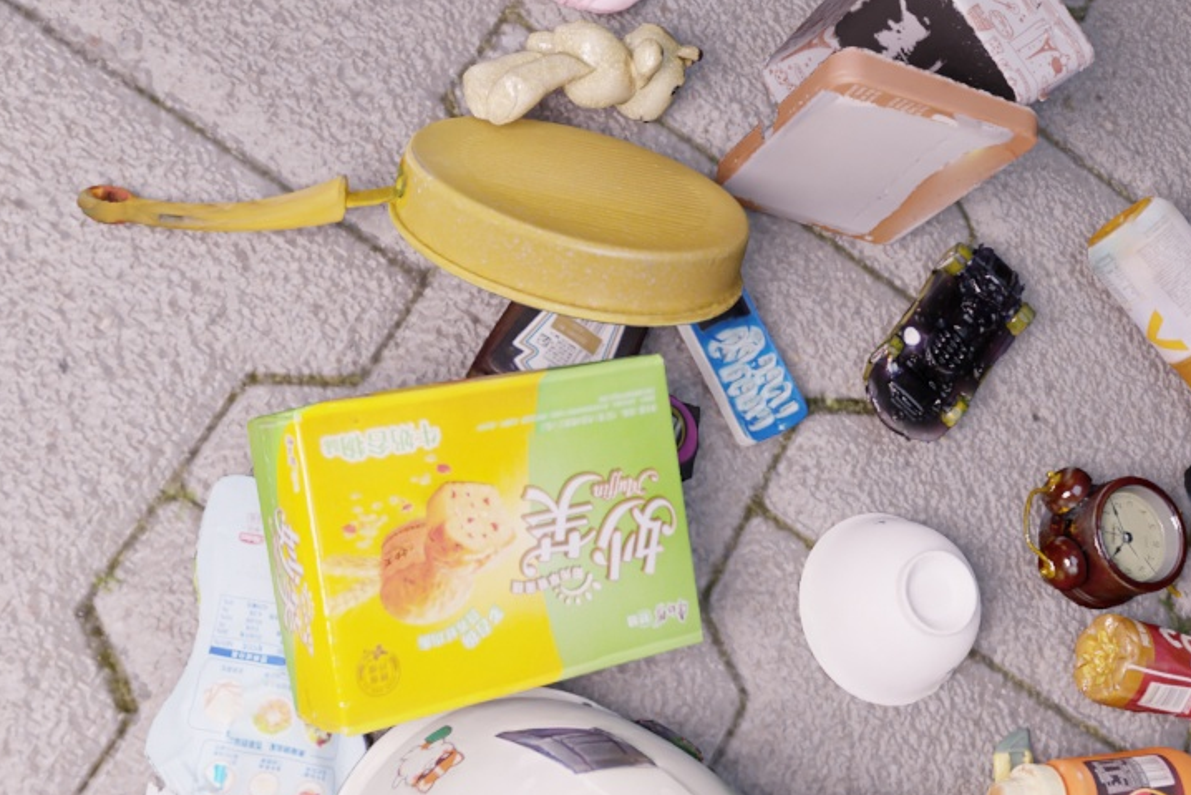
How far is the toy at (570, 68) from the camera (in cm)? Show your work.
Edge pixels: (466, 69), (696, 62)
Real size across the view ≈ 13.5 cm
Size in the image = √((696 − 466)² + (69 − 62)²) = 230 px
Focal length ≈ 1520 px
Depth = focal length × real size ÷ size in the image = 1520 × 13.5 ÷ 230 = 89.2 cm
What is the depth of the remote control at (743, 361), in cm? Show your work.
Edge pixels: (716, 317), (777, 435)
Real size across the view ≈ 8.1 cm
Size in the image = √((777 − 716)² + (435 − 317)²) = 133 px
Depth = focal length × real size ÷ size in the image = 1520 × 8.1 ÷ 133 = 92.6 cm
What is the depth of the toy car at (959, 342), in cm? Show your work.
Edge pixels: (1007, 263), (887, 426)
Real size across the view ≈ 12.9 cm
Size in the image = √((1007 − 887)² + (426 − 263)²) = 202 px
Depth = focal length × real size ÷ size in the image = 1520 × 12.9 ÷ 202 = 97.1 cm
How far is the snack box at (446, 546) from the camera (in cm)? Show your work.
Edge pixels: (270, 572), (685, 505)
Real size across the view ≈ 21.4 cm
Size in the image = √((685 − 270)² + (572 − 505)²) = 420 px
Depth = focal length × real size ÷ size in the image = 1520 × 21.4 ÷ 420 = 77.4 cm
